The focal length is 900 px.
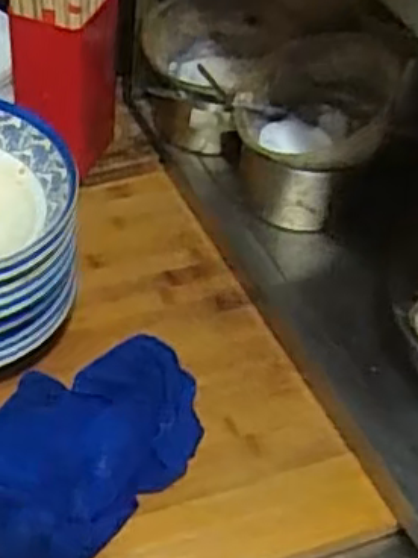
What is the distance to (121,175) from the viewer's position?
37.24 inches

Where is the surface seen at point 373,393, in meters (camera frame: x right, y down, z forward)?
(0.134, 0.094, 0.751)

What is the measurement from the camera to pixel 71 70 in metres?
0.849

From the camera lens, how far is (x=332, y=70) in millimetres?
906

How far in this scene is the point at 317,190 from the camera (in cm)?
83.6

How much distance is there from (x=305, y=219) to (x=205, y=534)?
33.1cm

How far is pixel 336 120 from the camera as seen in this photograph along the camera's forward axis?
2.976 ft

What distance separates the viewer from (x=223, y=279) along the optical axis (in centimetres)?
85.5

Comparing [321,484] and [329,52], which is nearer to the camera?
[321,484]

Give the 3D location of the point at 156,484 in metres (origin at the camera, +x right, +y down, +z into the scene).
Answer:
(-0.039, 0.154, 0.669)

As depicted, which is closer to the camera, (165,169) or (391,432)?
(391,432)

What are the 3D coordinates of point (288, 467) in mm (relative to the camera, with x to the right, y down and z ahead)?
(62, 147, 704)

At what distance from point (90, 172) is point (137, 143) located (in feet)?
0.217

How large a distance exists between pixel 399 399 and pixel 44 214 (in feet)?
1.057

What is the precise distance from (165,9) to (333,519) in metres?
0.575

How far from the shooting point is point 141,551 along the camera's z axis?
2.089 feet

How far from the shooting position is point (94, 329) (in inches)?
31.25

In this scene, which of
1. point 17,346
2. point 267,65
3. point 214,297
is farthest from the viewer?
point 267,65

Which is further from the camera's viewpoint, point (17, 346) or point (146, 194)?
point (146, 194)

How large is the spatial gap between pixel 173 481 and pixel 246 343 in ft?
0.543

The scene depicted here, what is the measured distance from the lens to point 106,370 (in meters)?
0.717

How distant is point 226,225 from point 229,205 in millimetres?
20

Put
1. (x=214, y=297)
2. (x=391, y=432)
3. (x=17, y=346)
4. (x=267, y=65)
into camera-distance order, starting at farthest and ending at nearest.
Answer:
(x=267, y=65)
(x=214, y=297)
(x=391, y=432)
(x=17, y=346)
